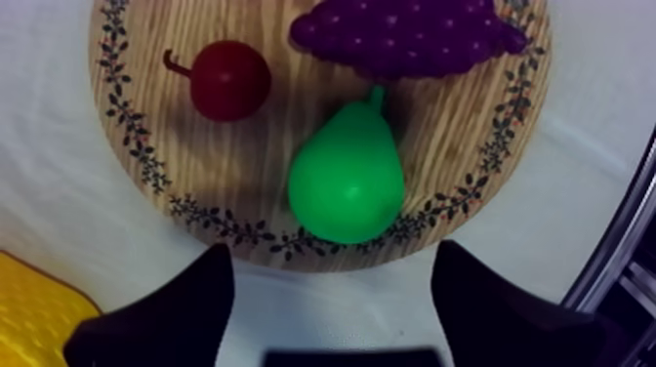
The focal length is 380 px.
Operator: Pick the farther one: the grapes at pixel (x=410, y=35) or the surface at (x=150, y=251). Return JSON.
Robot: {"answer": "surface at (x=150, y=251)"}
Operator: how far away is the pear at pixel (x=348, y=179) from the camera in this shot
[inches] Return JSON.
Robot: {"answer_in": 8.1}
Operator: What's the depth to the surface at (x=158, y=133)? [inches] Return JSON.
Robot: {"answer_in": 9.8}
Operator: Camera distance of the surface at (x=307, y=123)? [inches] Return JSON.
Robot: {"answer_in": 10.1}
